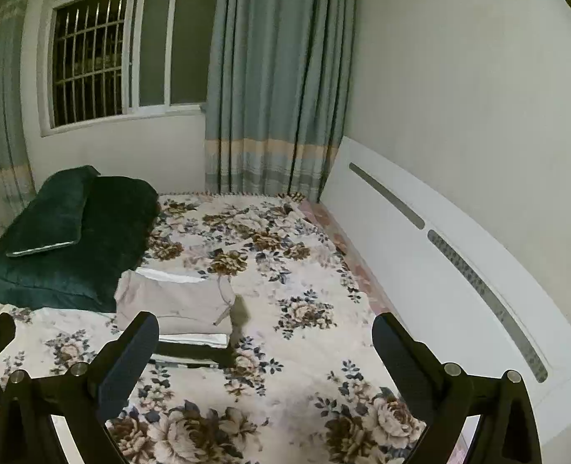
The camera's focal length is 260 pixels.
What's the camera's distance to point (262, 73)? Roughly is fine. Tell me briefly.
1.3 m.
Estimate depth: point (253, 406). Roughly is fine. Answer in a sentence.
The depth is 0.6 m.
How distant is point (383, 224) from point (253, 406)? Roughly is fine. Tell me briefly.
About 0.9 m.
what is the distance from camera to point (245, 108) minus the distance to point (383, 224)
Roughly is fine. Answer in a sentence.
It's 0.3 m farther away.
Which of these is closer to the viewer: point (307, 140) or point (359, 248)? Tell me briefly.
point (359, 248)
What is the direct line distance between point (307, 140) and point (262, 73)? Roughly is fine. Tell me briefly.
About 0.5 m apart.
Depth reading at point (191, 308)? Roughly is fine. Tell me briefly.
Close to 0.6 m.
